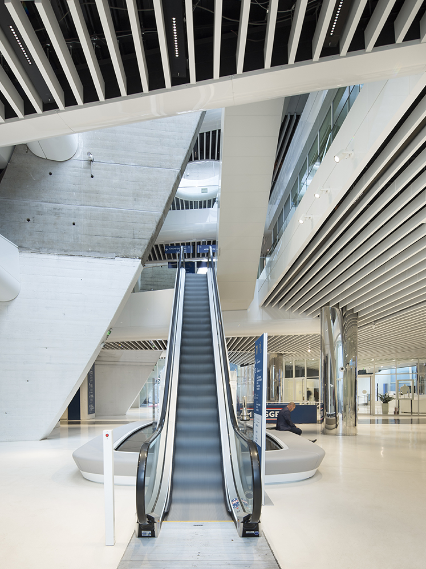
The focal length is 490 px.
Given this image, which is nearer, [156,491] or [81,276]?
[156,491]

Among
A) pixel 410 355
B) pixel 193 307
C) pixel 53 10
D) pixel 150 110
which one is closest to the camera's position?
pixel 53 10

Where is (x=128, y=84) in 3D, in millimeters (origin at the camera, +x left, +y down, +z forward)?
(797, -1881, 4569)

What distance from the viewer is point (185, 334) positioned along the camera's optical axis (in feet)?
34.9

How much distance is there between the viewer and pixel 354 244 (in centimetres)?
909

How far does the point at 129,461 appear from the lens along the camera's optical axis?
7.06 metres

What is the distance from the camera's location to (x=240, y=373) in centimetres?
1633

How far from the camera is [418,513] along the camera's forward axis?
18.7 ft

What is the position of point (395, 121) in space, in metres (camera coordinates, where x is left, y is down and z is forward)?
(-1.85, -1.66, 5.03)

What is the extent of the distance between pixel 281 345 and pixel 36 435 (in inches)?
567

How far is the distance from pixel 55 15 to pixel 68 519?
4.90 metres

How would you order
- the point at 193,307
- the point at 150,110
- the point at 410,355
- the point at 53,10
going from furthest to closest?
the point at 410,355 → the point at 193,307 → the point at 150,110 → the point at 53,10

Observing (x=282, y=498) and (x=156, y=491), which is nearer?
(x=156, y=491)

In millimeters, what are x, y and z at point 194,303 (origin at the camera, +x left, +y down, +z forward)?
(477, 480, 12831)

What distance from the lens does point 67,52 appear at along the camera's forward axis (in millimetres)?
4071

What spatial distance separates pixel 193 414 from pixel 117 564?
3.58 metres

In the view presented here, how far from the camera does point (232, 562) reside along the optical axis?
4042 mm

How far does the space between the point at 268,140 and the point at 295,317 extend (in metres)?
9.91

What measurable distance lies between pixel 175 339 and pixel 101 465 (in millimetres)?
3040

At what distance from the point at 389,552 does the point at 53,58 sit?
5.45 m

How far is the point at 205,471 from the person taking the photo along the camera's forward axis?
20.2 ft

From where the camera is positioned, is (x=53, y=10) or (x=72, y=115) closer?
(x=53, y=10)

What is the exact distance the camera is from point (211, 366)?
364 inches
